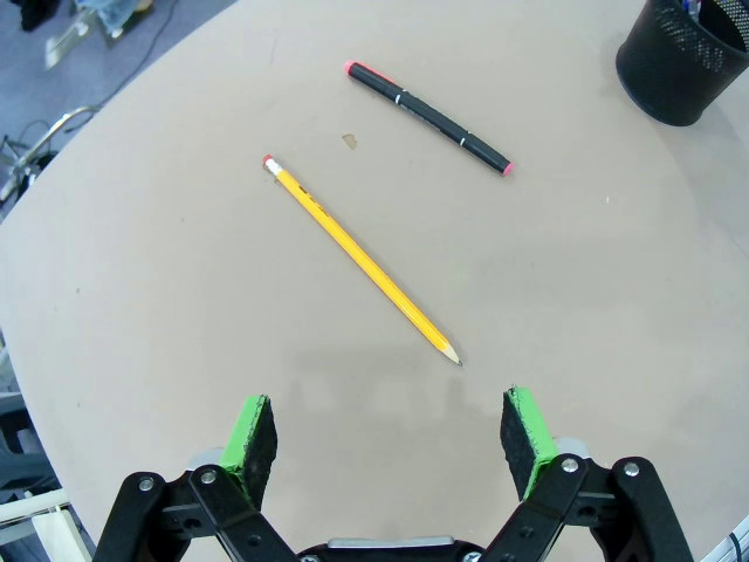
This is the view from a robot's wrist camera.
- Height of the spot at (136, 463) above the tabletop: 0.0 cm
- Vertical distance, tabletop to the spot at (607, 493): 15.1 cm
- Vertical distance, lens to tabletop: 25.0 cm
